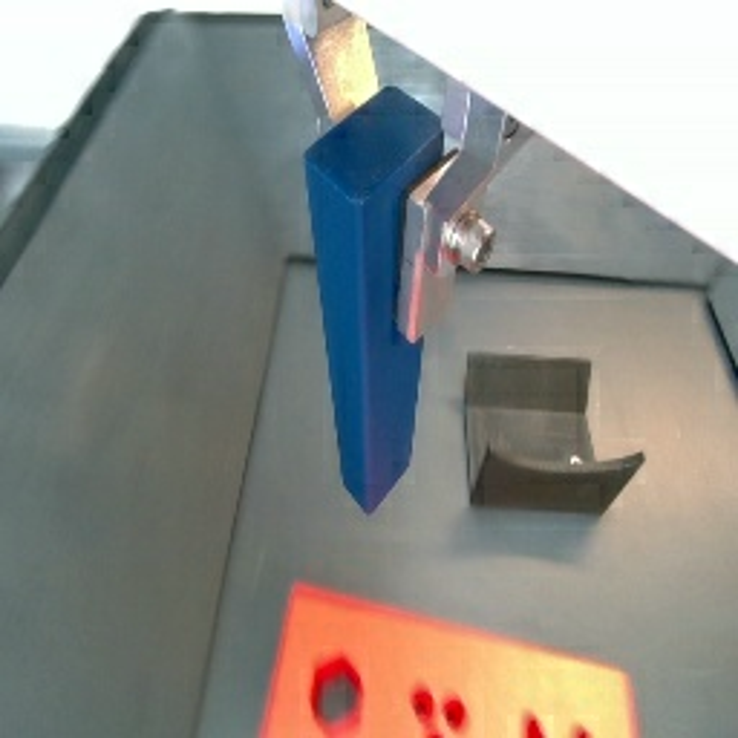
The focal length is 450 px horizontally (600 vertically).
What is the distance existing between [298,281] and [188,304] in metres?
0.153

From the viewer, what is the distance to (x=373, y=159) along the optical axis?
11.2 cm

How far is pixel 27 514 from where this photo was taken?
277 millimetres

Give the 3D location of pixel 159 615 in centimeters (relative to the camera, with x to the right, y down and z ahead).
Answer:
(-14.4, 13.2, 32.3)

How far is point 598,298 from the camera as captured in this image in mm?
523

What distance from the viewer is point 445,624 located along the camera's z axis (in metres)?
0.360

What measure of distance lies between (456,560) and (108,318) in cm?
31.9

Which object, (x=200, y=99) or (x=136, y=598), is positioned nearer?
(x=136, y=598)

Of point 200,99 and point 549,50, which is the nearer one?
point 549,50

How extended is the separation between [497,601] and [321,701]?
152 mm

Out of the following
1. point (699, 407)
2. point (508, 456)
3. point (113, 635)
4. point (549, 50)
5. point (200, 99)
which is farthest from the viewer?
point (200, 99)

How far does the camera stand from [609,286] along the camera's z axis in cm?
53.2

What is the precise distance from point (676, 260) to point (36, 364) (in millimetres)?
638

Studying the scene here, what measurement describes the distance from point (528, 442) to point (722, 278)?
0.299 metres

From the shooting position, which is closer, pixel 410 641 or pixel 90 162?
pixel 410 641

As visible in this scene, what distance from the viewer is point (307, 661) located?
0.988 ft

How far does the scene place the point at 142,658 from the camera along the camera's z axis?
1.002 ft

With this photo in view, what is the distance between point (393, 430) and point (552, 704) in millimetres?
204

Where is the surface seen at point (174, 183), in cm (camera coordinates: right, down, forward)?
(-18.1, -13.8, 43.7)

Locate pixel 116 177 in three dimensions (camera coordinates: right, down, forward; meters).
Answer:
(-0.212, -0.127, 0.389)

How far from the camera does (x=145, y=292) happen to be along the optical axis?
38.1 centimetres

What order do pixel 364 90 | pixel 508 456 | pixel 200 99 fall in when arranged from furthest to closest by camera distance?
pixel 200 99 → pixel 508 456 → pixel 364 90

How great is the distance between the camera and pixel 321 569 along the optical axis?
380 mm
